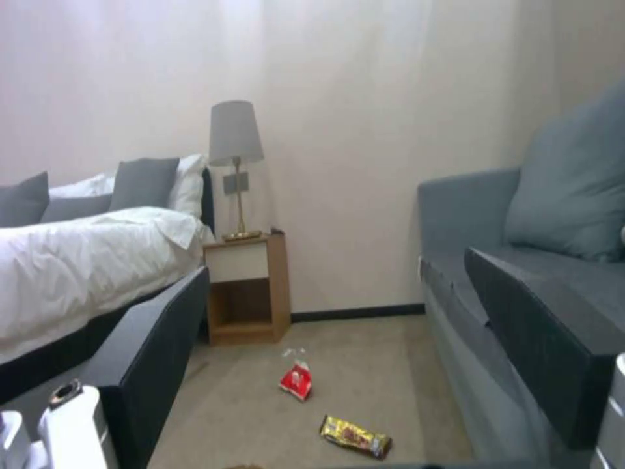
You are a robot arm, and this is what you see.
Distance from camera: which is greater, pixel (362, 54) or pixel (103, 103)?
pixel (103, 103)
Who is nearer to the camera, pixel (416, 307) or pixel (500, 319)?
pixel (500, 319)
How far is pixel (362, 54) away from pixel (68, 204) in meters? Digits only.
1.90
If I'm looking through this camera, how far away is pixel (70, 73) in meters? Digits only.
2.30
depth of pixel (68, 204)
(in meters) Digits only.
1.92
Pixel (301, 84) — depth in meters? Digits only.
2.00
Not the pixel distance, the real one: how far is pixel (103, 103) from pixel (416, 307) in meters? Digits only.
2.37
